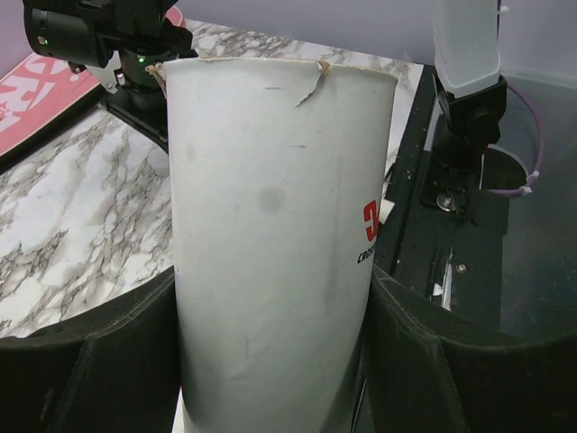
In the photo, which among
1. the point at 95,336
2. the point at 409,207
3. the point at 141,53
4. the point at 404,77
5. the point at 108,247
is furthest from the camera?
the point at 404,77

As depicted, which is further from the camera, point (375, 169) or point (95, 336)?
point (375, 169)

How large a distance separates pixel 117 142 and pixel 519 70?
28.76 inches

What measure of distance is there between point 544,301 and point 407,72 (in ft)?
1.515

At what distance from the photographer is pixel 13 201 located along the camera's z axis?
1.603ft

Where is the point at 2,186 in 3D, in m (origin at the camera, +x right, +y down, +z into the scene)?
(-0.418, -0.050, 0.505)

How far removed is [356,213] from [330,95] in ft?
0.096

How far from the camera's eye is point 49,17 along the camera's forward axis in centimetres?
31.0

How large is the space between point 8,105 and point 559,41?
0.955m

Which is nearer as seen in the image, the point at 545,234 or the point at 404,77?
the point at 545,234

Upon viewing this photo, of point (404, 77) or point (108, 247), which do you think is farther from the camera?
point (404, 77)

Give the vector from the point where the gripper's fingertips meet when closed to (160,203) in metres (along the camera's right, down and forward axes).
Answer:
(-0.173, -0.043, 0.336)

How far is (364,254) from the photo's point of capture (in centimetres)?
9.6

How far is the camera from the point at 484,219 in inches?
18.30

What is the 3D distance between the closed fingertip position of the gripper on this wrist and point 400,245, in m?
0.333

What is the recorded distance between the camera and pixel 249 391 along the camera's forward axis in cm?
9.2

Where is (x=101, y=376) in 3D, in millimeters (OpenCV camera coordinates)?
(-38, 31, 70)

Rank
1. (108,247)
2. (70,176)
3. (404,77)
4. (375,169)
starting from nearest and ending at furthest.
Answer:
(375,169), (108,247), (70,176), (404,77)

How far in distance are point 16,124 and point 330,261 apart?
2.202 ft

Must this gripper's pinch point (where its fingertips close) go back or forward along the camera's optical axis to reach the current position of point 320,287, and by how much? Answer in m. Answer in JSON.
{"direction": "back", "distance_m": 0.061}

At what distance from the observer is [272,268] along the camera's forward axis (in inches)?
3.29

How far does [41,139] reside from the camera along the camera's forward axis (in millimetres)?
553

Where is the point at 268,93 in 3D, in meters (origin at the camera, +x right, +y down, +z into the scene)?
(-0.005, -0.027, 0.073)

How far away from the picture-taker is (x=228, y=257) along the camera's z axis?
8.5 cm

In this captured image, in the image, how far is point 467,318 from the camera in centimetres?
38.9

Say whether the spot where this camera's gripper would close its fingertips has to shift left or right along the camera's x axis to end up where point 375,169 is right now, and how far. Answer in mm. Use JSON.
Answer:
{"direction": "right", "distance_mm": 28}

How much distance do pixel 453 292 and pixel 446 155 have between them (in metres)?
0.199
